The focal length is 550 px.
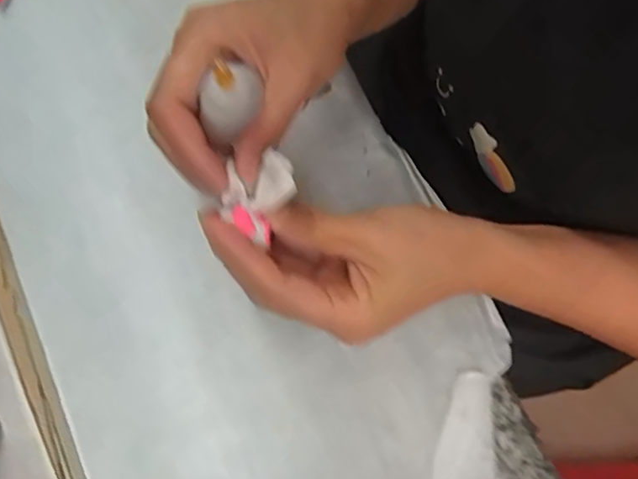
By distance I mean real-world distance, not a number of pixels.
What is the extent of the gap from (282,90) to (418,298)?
0.343ft

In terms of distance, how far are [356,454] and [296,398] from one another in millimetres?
41

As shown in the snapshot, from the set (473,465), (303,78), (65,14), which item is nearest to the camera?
(303,78)

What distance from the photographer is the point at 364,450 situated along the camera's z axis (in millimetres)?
278

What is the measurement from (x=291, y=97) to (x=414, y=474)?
19.3 centimetres

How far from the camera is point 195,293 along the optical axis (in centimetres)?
30.1

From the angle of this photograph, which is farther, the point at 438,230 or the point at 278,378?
the point at 278,378

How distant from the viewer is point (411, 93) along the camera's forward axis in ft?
1.218

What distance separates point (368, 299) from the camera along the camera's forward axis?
0.224 metres

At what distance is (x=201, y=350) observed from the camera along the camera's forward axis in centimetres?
29.4

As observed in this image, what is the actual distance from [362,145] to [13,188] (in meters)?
0.198

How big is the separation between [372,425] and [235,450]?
0.071 metres

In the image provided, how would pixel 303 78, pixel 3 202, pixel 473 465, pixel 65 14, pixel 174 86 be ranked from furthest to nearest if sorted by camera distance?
pixel 65 14, pixel 3 202, pixel 473 465, pixel 303 78, pixel 174 86

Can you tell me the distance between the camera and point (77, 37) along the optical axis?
34.4 cm

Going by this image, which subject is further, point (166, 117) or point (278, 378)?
point (278, 378)

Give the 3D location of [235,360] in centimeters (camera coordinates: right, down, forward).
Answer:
(-4.3, 6.4, 29.2)

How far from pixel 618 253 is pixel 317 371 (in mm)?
163

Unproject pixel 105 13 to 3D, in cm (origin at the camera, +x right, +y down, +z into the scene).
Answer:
(-13.3, -14.2, 34.8)

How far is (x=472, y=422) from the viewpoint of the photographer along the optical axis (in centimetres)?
28.0

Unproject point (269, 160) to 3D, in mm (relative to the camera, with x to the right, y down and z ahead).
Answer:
(-19, -32, 219)

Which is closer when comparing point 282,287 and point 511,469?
point 282,287

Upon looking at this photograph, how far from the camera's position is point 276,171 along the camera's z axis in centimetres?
21.9

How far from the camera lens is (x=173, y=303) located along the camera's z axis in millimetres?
302
